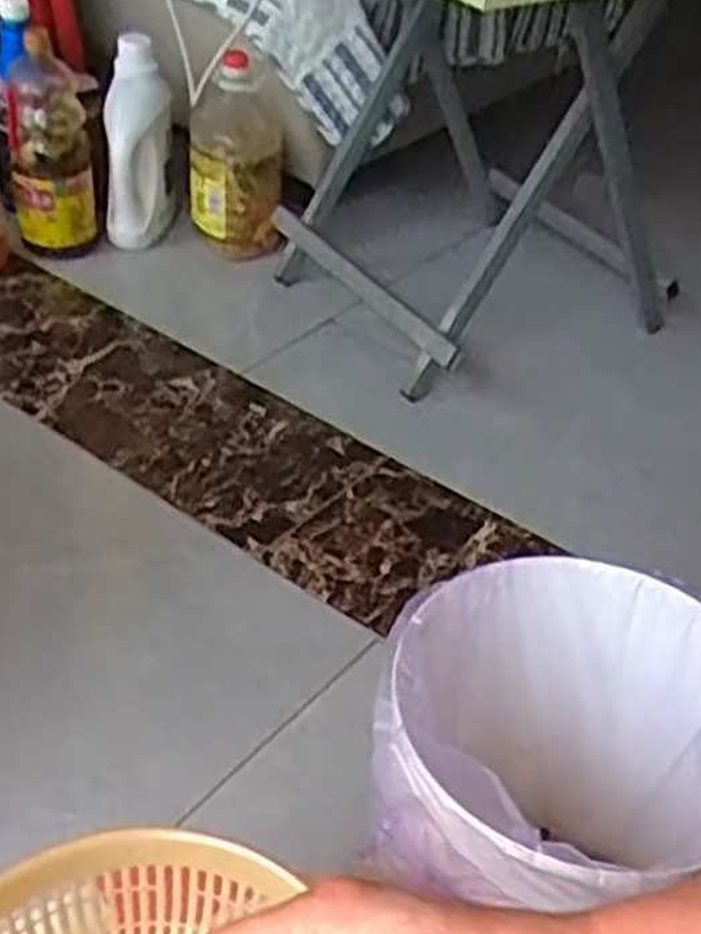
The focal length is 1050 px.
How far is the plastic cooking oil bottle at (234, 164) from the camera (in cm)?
152.2
